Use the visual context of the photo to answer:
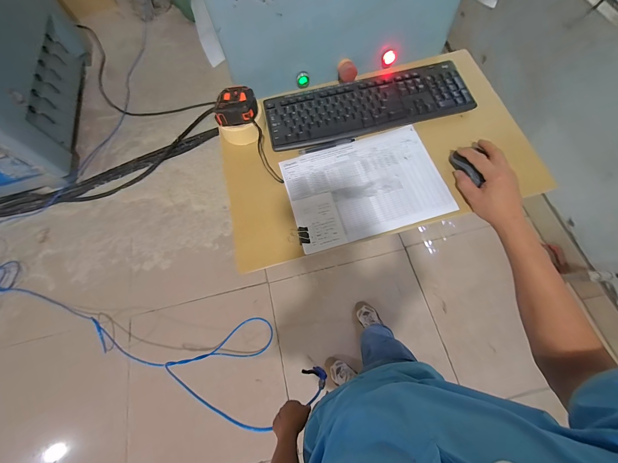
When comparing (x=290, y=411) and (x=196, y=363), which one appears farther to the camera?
(x=196, y=363)

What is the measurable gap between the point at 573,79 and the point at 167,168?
2.189 m

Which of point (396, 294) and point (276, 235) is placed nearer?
point (276, 235)

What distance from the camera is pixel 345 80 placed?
2.021 feet

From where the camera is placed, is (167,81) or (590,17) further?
(167,81)

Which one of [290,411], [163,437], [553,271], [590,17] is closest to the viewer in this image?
[553,271]

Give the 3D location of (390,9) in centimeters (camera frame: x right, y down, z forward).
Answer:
(15.6, -42.2, 52.5)

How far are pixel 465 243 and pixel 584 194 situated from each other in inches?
20.26

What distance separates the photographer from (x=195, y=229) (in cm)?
177.7

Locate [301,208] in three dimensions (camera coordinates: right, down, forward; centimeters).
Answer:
(-1.4, -4.2, 52.0)

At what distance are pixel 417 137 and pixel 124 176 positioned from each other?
6.319ft

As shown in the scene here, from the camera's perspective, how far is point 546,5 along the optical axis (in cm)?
118.5

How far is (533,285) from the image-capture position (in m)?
0.429

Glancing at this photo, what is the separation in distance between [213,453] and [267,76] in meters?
1.582

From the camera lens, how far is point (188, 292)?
158.8 cm

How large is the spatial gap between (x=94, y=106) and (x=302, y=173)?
2451mm

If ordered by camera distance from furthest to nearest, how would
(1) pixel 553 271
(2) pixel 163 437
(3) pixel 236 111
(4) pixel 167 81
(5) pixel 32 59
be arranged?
1. (4) pixel 167 81
2. (5) pixel 32 59
3. (2) pixel 163 437
4. (3) pixel 236 111
5. (1) pixel 553 271

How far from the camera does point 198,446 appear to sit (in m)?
1.298

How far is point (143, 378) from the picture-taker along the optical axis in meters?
1.399

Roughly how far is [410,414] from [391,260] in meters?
1.202

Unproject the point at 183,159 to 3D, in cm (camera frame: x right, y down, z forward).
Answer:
(-84.7, -48.7, 186.8)

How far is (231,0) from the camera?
458mm

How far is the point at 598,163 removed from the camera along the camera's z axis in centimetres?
115.5
